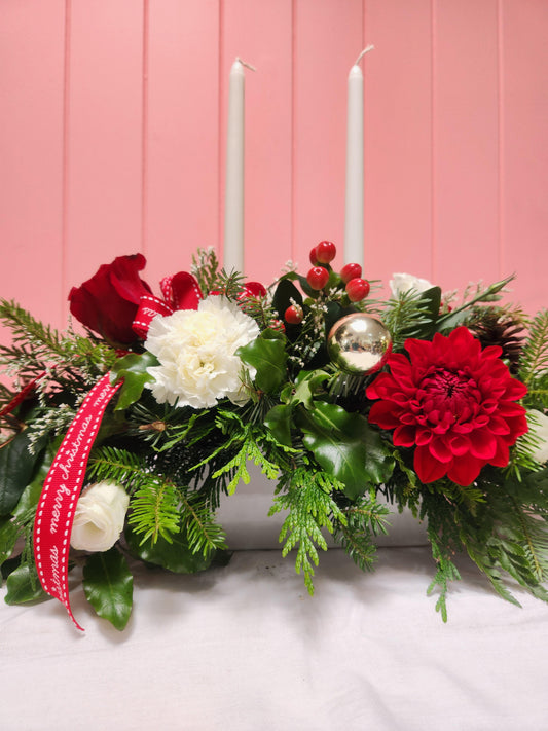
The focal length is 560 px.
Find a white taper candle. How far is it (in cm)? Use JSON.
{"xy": [355, 169], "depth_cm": 44.8}
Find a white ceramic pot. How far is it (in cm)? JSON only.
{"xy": [266, 528], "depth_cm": 41.0}
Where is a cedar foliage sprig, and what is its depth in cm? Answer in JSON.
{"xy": [306, 515], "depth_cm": 32.8}
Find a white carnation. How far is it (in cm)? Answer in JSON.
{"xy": [199, 354], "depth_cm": 34.1}
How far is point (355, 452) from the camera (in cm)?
33.4
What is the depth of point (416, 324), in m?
0.384
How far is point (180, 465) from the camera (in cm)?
38.7
